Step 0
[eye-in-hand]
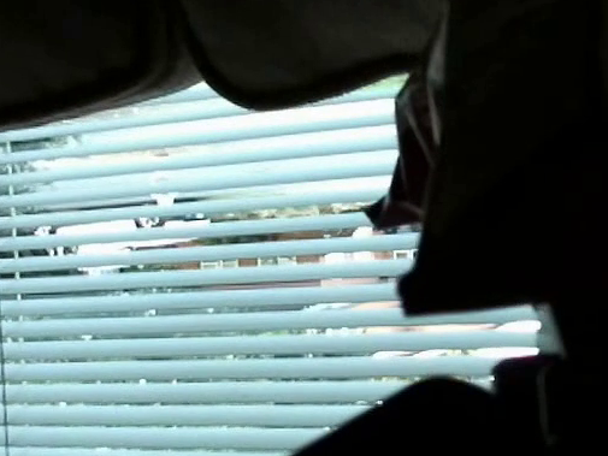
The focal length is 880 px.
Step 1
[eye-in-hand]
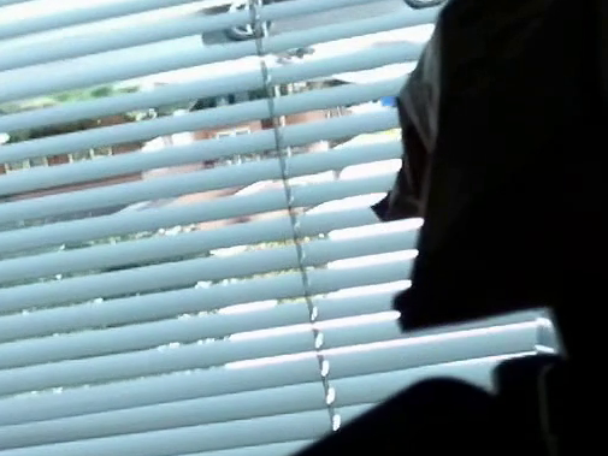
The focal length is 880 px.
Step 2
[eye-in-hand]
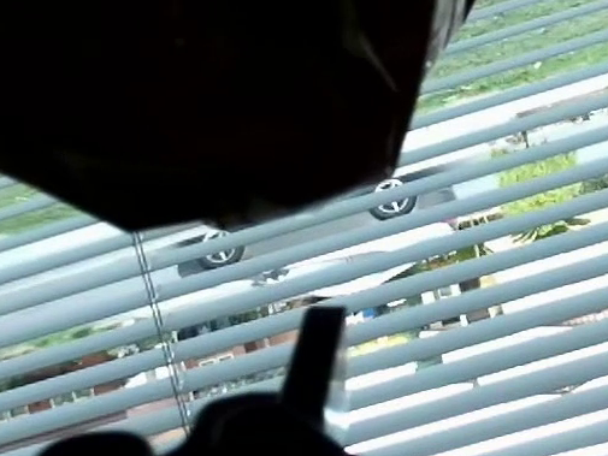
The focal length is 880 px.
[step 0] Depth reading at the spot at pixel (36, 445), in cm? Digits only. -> 77.9
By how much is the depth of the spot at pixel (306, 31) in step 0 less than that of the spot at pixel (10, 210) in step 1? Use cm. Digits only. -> 25.1
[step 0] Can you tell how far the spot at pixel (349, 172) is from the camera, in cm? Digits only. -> 65.8
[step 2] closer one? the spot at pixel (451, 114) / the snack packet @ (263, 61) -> snack packet @ (263, 61)
